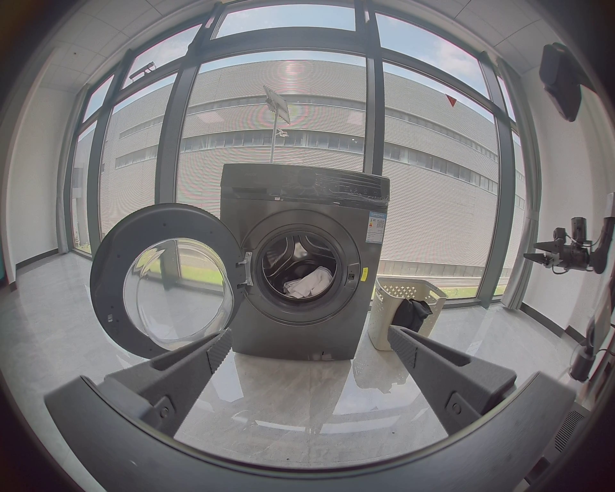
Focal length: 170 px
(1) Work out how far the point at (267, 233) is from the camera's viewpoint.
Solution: Maybe 57.9 cm.
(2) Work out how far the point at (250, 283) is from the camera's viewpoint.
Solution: Maybe 61.8 cm.
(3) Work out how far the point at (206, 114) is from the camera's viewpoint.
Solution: Maybe 96.3 cm.
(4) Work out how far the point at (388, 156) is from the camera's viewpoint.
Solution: Maybe 100.3 cm.
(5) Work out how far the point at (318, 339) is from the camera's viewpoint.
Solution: Maybe 68.8 cm.
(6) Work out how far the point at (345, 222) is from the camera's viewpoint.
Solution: Maybe 57.7 cm.
